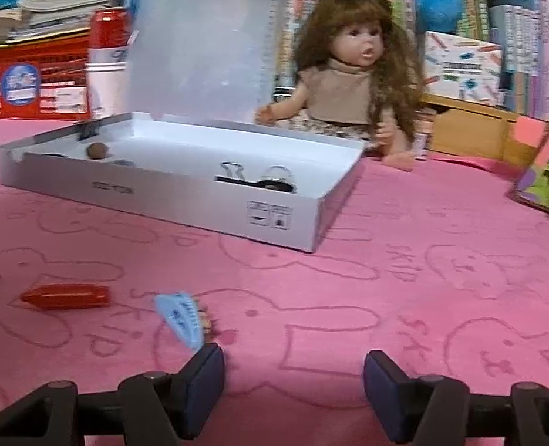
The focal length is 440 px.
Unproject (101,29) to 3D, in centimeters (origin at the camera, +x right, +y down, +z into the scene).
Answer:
(-25.1, -28.1, 55.3)

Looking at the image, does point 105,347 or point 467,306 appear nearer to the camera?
point 105,347

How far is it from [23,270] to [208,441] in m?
0.16

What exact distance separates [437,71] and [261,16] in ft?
0.88

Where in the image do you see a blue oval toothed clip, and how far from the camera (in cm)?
[182, 316], 19.1 cm

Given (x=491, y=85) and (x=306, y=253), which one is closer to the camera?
(x=306, y=253)

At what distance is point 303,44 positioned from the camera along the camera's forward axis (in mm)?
551

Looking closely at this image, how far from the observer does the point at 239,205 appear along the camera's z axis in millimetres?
276

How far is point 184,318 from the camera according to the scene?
0.19 meters

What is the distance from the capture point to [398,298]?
23.5cm

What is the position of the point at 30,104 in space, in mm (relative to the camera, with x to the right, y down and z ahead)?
(-443, -220, 684)

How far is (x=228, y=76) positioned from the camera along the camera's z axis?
1.977 ft

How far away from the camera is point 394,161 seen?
505 millimetres

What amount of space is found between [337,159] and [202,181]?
22.7cm

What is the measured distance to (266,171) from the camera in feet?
1.41

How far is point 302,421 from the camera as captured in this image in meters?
0.15

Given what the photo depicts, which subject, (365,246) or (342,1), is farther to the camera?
(342,1)

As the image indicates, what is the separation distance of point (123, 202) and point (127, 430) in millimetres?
254
